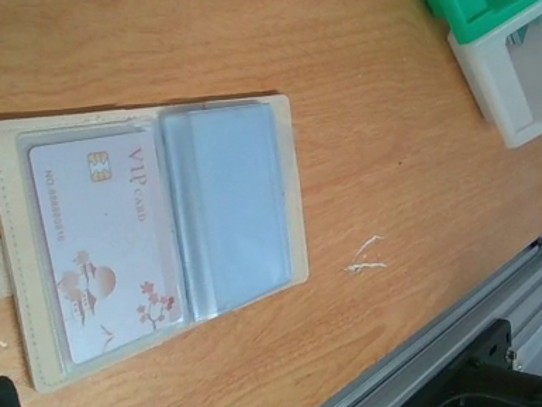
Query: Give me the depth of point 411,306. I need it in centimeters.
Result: 41.2
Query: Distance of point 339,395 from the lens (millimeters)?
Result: 351
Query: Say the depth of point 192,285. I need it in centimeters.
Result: 25.2
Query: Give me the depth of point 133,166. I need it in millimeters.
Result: 230
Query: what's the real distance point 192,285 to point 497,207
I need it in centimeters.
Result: 37.2
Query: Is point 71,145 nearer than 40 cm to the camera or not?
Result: yes
